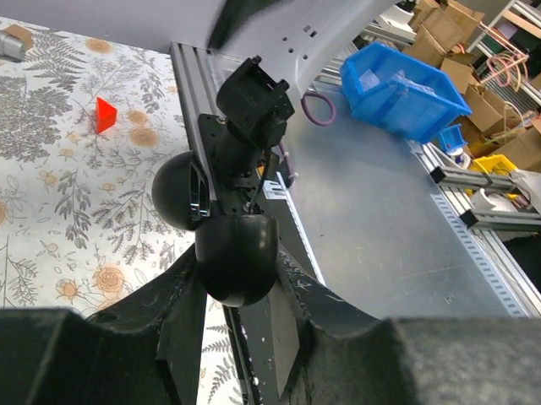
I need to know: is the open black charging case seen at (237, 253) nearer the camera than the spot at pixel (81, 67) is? Yep
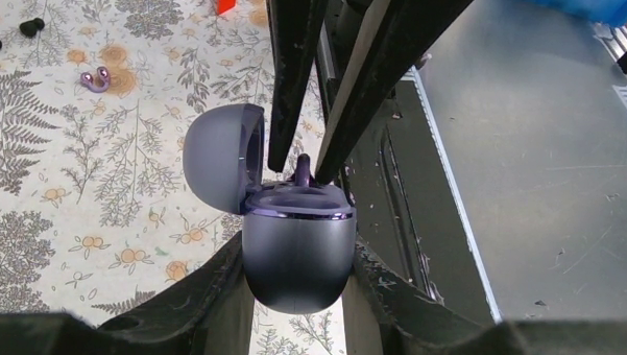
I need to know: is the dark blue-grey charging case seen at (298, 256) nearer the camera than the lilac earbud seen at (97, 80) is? Yep
